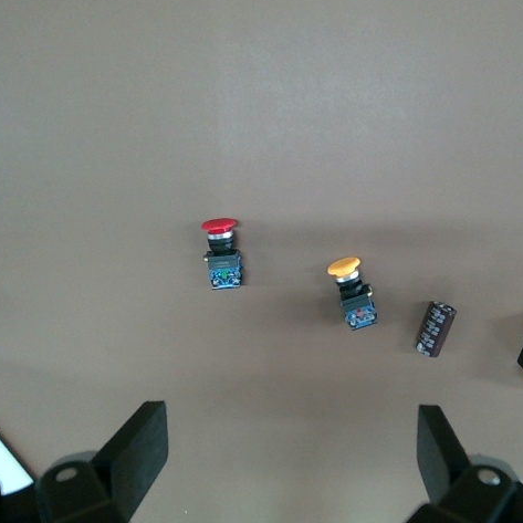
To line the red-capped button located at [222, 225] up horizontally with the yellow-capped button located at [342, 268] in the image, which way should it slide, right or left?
right
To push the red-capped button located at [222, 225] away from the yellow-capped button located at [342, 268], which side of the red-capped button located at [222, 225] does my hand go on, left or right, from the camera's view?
right
